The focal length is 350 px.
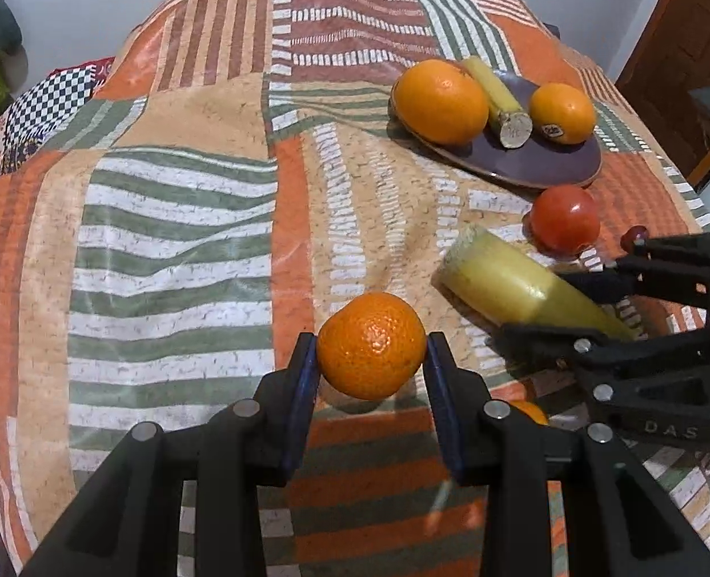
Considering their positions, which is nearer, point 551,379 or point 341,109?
point 551,379

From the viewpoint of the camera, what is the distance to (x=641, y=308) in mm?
168

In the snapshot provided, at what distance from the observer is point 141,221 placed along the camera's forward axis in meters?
0.171

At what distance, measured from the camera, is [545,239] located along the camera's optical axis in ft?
0.625

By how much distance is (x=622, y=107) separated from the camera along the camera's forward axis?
369 millimetres

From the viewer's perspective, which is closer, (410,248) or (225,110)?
(410,248)

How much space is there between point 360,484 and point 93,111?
354mm

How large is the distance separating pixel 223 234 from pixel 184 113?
6.12 inches

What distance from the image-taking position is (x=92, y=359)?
0.142 meters

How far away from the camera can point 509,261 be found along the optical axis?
0.155 meters

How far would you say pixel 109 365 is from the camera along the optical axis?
0.475 ft

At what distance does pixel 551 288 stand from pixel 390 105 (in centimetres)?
20.8

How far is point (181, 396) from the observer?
0.143m

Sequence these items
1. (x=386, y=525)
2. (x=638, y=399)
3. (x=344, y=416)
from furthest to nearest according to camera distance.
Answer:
1. (x=344, y=416)
2. (x=386, y=525)
3. (x=638, y=399)

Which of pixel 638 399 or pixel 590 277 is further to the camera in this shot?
pixel 590 277

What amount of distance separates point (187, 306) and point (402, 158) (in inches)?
6.05

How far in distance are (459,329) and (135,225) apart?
0.604ft

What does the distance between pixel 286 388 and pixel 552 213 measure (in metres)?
0.178

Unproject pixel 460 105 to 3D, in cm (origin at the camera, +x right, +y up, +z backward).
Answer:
(6.7, 11.6, -19.6)

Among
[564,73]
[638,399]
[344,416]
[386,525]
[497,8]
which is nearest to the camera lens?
[638,399]

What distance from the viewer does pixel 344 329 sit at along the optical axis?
0.105 m

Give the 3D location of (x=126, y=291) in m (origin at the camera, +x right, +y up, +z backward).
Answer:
(-0.120, -0.004, -0.157)

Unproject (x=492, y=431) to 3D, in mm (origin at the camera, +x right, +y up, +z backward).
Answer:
(30, -33, -71)
